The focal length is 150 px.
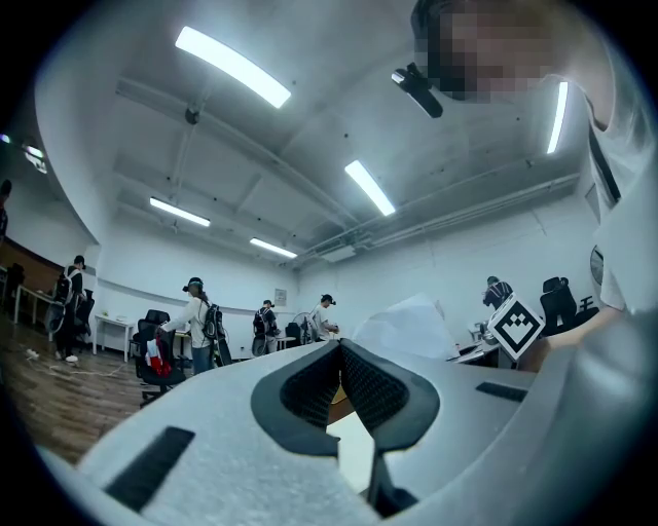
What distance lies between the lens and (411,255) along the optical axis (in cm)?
341.8

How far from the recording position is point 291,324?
4.622 meters

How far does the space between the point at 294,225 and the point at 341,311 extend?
264.8 centimetres

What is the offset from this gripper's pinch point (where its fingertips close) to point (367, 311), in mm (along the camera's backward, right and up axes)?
(-3633, 803, -1149)

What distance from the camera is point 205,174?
2.165m

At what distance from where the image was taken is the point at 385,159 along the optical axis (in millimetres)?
2468

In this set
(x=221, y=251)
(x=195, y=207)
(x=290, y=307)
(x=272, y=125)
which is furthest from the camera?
(x=290, y=307)

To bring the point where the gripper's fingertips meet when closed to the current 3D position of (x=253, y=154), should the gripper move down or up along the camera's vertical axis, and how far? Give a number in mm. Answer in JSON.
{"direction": "up", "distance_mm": 1818}

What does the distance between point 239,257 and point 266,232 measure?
4.445ft

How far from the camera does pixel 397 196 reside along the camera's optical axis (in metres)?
3.322

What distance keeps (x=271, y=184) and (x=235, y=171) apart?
2.346ft

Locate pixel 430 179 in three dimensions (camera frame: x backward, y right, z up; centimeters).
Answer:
(-280.4, 205.0, 182.6)

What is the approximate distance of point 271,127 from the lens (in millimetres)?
1805

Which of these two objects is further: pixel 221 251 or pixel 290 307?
pixel 290 307

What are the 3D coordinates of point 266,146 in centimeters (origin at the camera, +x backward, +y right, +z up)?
(-207.2, -111.7, 192.9)

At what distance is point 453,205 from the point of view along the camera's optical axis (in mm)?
3086

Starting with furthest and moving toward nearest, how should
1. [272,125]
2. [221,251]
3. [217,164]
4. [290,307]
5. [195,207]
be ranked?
[290,307], [221,251], [195,207], [217,164], [272,125]

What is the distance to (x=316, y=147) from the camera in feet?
7.280

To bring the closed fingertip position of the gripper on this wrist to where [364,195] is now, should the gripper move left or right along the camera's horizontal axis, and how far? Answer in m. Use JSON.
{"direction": "right", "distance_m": 0.649}

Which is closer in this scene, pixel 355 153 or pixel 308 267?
pixel 355 153

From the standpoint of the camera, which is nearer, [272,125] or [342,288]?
[272,125]

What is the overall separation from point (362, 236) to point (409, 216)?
135.8cm

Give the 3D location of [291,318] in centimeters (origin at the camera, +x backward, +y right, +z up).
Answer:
(-504.0, -148.6, -189.3)

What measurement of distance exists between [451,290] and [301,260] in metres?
4.147

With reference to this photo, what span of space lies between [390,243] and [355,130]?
8.710 feet

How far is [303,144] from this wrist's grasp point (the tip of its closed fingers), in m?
2.905

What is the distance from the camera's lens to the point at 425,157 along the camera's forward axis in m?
2.353
